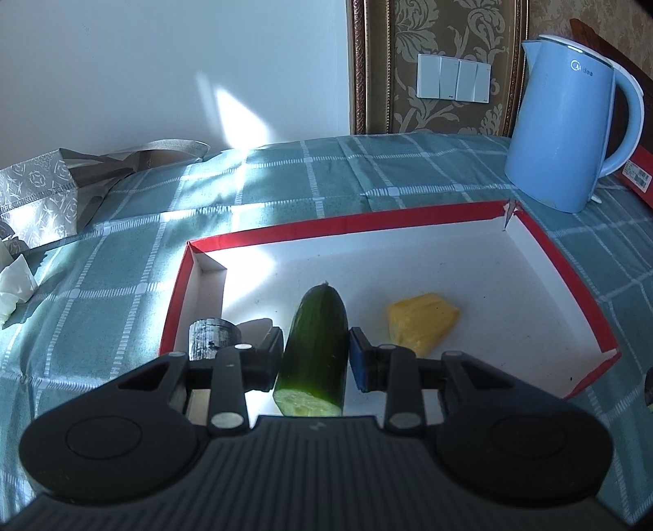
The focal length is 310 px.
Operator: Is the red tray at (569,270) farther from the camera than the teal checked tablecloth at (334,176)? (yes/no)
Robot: no
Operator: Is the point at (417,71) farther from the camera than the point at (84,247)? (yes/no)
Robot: yes
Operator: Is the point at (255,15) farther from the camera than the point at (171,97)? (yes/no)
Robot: no
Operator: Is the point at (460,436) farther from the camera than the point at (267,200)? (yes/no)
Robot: no
